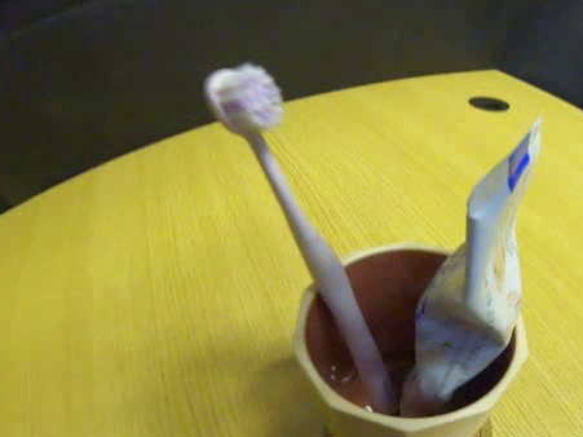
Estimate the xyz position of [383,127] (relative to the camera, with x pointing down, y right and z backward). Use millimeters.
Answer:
(-120, 98, -453)

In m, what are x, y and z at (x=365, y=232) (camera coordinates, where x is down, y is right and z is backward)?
(0.011, 0.057, -0.320)

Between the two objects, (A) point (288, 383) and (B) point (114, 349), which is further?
(B) point (114, 349)

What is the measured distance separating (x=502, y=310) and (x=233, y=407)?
0.177m

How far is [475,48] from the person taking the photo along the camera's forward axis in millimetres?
509

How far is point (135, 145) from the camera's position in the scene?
1.557 feet

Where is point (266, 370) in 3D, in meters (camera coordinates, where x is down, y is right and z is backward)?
(0.103, -0.017, -0.235)

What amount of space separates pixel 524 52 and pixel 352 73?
288 millimetres

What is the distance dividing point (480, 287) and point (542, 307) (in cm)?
18.1

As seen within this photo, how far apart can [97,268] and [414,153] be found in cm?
32.4

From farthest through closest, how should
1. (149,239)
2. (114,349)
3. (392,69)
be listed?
(392,69) > (149,239) > (114,349)

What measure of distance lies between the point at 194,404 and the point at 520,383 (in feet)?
0.654

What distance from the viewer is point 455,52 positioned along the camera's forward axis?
51.0cm

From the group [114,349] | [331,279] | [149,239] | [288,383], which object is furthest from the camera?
[149,239]

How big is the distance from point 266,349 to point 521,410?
0.531 ft

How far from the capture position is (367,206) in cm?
34.5

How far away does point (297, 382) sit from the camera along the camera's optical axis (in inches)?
8.86

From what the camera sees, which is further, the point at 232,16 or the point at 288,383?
the point at 232,16

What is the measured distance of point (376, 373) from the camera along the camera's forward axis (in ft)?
0.506

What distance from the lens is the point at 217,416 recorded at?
21.5 centimetres

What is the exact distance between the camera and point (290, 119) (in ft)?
1.623

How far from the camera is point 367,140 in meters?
0.434
